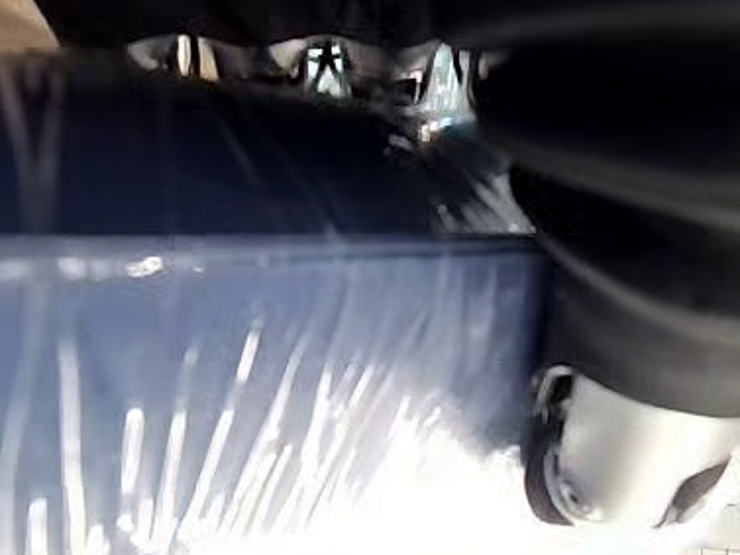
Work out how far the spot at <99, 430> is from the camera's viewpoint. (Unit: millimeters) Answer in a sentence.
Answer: The camera's distance to the spot at <99, 430> comes out to 72 mm.
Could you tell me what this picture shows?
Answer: A blurry close-up of a glossy dark blue surface with bright streaks of glare, next to a rounded black object with a pale, shiny end on the right.
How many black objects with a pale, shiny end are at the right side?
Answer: Just one
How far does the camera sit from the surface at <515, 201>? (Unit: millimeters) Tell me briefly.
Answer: The depth of the surface at <515, 201> is 76 mm.
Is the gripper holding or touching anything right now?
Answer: Can't tell from this view
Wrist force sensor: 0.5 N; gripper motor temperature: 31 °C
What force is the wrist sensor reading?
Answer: The wrist force sensor reads 0.5 N.
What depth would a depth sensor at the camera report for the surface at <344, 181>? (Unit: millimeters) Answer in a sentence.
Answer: Measured from the camera, the surface at <344, 181> is 82 mm away.
